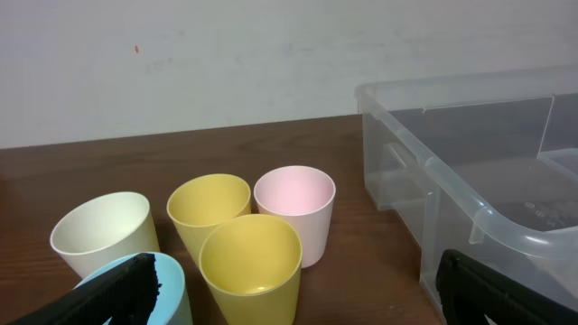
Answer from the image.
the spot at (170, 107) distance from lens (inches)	22
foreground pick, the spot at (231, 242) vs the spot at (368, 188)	spot at (231, 242)
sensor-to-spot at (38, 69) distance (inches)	20
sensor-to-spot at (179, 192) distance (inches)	11
